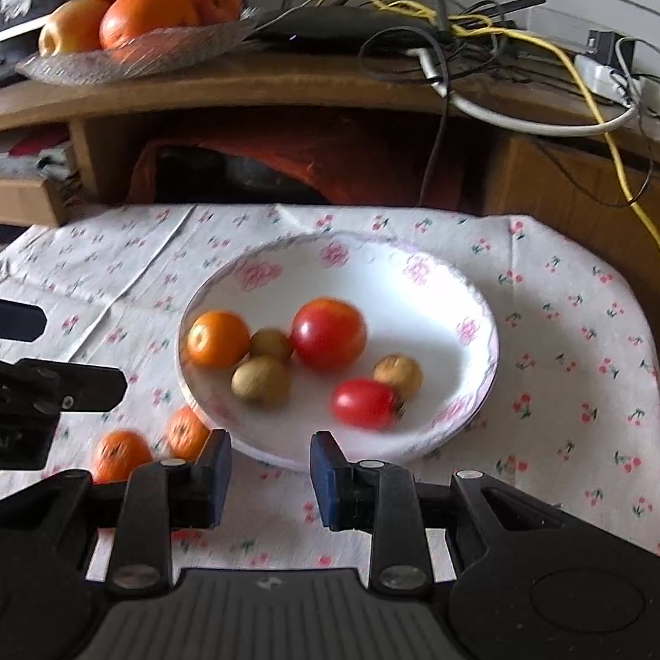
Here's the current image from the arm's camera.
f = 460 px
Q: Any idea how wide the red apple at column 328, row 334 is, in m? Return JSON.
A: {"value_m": 0.042}
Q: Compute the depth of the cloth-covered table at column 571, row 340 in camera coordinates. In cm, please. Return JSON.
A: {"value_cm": 25.9}
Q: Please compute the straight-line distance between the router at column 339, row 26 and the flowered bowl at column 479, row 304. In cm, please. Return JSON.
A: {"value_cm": 32.0}
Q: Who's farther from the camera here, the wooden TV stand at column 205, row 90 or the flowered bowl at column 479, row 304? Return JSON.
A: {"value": "wooden TV stand"}
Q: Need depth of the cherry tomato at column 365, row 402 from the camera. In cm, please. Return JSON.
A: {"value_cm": 22.0}
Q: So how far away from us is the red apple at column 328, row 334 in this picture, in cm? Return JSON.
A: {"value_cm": 24.1}
